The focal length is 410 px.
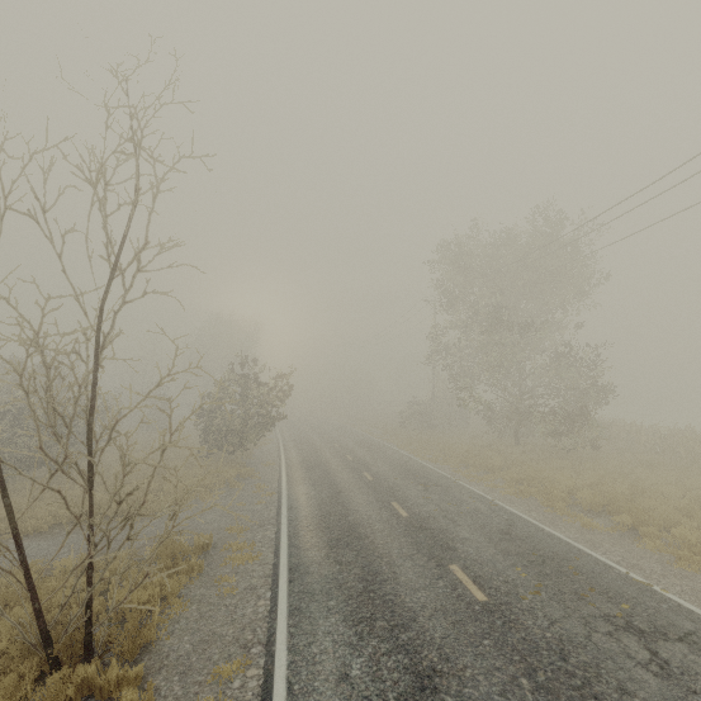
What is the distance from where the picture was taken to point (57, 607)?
311 inches

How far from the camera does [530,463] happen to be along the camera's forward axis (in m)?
19.9

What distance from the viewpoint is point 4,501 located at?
565 centimetres

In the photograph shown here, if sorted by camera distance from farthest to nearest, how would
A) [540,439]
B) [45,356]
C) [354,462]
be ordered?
[540,439]
[354,462]
[45,356]

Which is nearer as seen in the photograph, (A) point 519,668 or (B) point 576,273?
(A) point 519,668

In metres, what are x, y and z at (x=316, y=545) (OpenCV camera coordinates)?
(-0.86, 5.01, 10.29)

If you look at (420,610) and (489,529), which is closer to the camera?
(420,610)

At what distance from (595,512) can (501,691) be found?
9.91 meters

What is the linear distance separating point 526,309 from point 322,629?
25.3 meters

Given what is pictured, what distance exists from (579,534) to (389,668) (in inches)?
316

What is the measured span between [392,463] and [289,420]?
30.9 metres

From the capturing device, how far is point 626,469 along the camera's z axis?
19194 millimetres

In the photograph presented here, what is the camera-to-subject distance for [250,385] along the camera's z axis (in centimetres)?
2331

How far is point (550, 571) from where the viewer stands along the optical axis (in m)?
8.41

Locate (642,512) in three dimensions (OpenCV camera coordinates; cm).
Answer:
(821, 460, 1107)

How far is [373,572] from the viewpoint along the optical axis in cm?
860

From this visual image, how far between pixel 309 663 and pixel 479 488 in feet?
38.7

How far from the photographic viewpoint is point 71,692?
545 cm

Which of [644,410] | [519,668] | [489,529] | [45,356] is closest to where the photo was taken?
[519,668]

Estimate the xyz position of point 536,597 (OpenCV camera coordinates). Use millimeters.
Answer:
(3455, 4599, 7322)

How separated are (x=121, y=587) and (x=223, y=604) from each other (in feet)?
8.92

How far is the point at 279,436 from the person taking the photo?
34.2 meters

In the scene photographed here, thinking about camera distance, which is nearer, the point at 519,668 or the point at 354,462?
the point at 519,668
